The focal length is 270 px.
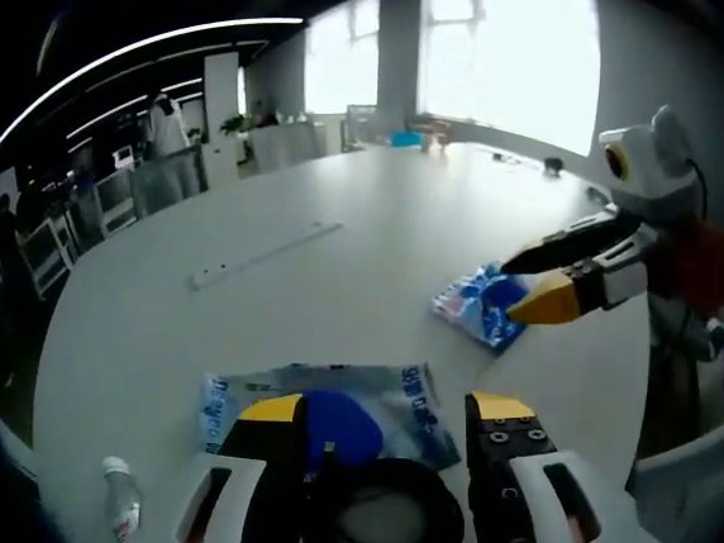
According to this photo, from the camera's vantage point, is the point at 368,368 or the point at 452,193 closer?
the point at 368,368

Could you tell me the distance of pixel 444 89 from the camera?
6.905ft

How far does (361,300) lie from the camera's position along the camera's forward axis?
13.16 inches

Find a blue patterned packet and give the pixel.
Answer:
[481,309]

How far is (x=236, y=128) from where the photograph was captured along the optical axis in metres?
2.771

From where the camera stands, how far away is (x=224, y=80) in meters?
3.810

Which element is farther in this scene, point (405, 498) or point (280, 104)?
point (280, 104)

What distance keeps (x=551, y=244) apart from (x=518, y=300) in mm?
148

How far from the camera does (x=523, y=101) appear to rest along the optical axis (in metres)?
1.611

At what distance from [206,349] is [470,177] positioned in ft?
2.876

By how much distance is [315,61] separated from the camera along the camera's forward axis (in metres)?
3.151

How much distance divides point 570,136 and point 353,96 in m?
2.619

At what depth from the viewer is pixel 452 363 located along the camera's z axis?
0.250m

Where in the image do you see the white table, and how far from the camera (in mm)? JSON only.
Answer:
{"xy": [329, 282], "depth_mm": 366}

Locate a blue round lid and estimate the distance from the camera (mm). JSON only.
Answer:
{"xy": [329, 415], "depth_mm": 197}

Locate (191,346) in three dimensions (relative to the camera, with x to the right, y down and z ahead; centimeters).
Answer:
(-20.9, 8.7, 27.1)

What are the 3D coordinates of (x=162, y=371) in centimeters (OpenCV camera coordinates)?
(-23.9, 11.3, 23.7)

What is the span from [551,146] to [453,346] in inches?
87.70

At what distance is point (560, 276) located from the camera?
134mm

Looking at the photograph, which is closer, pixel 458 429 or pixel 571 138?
pixel 458 429
